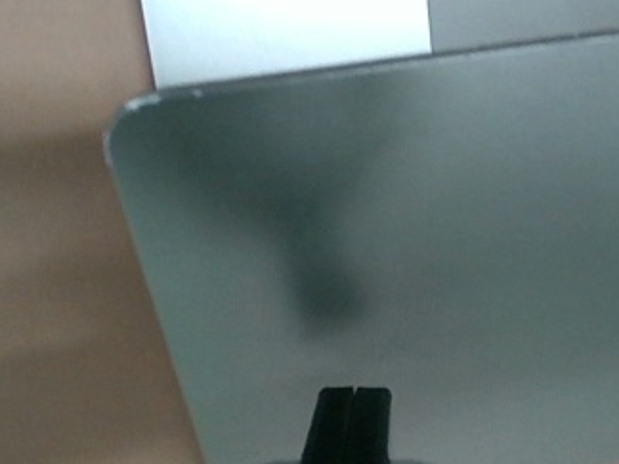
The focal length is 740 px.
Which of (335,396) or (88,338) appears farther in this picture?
(88,338)

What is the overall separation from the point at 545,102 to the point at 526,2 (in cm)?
3.3

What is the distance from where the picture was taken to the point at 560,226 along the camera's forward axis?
239 mm

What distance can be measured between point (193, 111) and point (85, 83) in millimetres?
37

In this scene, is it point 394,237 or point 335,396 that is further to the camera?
point 394,237

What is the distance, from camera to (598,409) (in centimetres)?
27.4

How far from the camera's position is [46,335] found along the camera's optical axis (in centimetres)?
24.2

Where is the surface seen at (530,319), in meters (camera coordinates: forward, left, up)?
(0.251, -0.076, -0.030)

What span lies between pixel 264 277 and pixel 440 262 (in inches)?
2.19

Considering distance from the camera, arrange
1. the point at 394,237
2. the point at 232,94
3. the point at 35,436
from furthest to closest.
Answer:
the point at 35,436
the point at 394,237
the point at 232,94

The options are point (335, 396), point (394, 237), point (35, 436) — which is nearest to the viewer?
point (335, 396)

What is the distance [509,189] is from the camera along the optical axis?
0.231m

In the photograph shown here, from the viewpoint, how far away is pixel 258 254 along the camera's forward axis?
227mm

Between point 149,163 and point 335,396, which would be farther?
point 149,163

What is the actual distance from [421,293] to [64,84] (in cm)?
12.5

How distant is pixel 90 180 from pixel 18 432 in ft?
0.275

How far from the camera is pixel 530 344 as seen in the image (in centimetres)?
25.6

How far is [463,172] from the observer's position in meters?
0.226

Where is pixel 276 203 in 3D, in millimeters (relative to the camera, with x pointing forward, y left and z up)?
(221, 9, 9)

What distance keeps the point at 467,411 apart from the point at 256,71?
0.138 metres

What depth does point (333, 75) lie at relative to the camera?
0.210 m

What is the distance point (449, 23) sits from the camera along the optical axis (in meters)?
0.223

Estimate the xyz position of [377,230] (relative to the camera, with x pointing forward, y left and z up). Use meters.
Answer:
(0.229, -0.021, 0.001)
